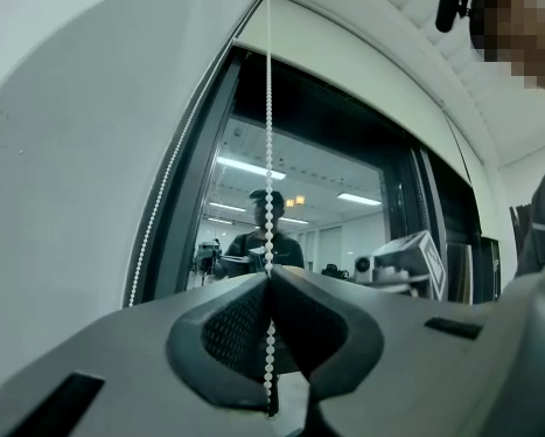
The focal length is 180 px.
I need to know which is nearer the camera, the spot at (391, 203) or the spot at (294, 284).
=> spot at (294, 284)
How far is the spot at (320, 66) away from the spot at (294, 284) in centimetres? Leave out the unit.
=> 63.9
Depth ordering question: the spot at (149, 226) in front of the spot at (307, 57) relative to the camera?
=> yes
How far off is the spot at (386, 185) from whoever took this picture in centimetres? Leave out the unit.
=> 71.5
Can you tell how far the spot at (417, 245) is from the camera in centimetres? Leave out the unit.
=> 14.9
